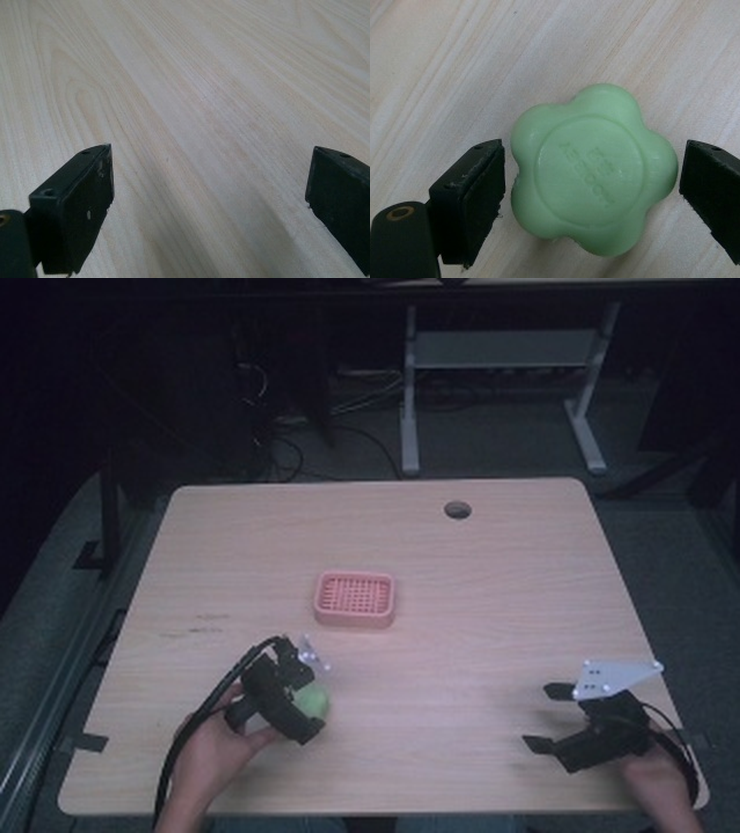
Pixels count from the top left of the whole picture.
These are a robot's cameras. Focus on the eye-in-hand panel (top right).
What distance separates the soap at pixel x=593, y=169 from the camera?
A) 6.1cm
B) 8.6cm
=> B
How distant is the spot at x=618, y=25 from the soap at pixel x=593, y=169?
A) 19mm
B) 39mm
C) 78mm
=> C
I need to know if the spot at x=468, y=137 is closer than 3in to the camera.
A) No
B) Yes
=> A
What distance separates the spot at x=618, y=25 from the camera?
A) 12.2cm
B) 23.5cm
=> A
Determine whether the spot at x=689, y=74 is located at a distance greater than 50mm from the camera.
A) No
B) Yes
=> B
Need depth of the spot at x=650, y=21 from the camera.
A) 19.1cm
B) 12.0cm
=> B
